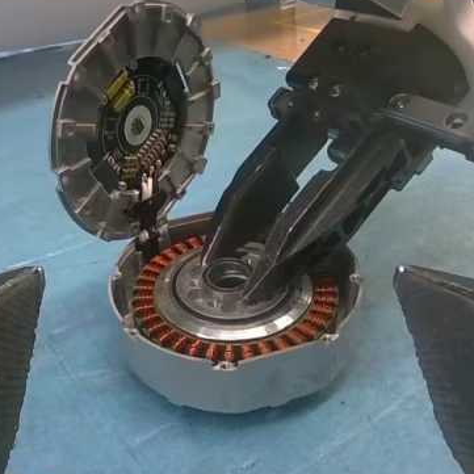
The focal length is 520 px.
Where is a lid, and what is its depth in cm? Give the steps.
Pixel: (131, 122)
Endpoints: (114, 238), (152, 1)
Size in the image = sqrt((152 - 114)^2 + (238 - 1)^2) = 240 px
True size ≈ 8.9 cm
Distance from the camera = focal length * true size / size in the image = 520 * 8.9 / 240 = 19.3 cm
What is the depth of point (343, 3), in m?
0.153
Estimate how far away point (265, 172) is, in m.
0.201
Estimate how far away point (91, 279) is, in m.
0.251
